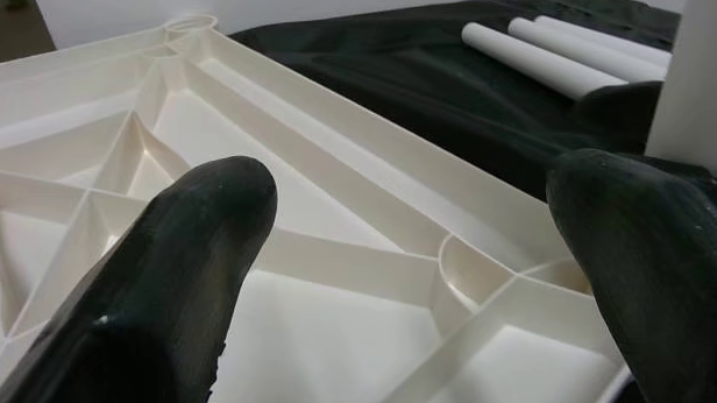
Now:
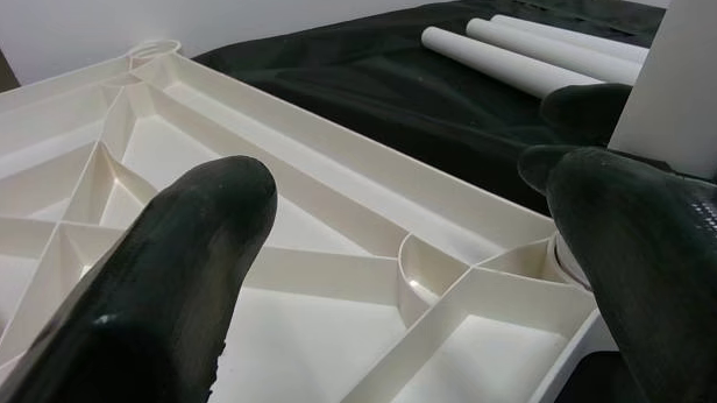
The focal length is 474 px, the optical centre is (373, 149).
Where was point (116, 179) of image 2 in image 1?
[146, 151]
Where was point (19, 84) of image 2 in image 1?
[55, 47]
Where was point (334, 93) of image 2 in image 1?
[371, 82]
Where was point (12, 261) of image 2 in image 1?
[39, 224]
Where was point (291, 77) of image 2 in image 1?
[328, 62]
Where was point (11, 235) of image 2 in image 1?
[40, 198]
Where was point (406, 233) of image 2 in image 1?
[448, 233]
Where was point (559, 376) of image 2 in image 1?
out of view
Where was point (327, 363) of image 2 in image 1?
[357, 363]
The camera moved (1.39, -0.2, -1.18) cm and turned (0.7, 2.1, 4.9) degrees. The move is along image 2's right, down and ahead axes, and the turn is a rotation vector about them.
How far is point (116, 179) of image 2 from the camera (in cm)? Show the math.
In image 1: (146, 151)
Lens distortion: small
Corrected for the turn = (146, 151) rotated by (-0.7, -2.1, -4.9) degrees = (125, 177)
Parallax in x = 125 - 116 = 9 px, too small to triangulate
Estimated depth ~ 34.0 cm
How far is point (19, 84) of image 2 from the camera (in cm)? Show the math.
In image 1: (55, 47)
Lens distortion: small
Corrected for the turn = (55, 47) rotated by (-0.7, -2.1, -4.9) degrees = (22, 79)
Parallax in y = 79 - 84 = -5 px, too small to triangulate
Estimated depth ~ 46.2 cm
